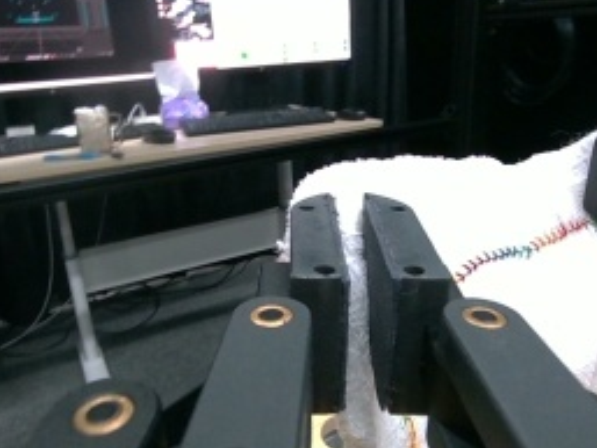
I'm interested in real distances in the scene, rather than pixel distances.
measured distance the point at (x=296, y=103) to the point at (x=581, y=328) - 2.09 m
the point at (x=49, y=230) z distance from camera - 1.80 m
the point at (x=128, y=77) range from camera - 1.50 m
real distance the point at (x=128, y=77) to the point at (x=170, y=298) - 0.91 m
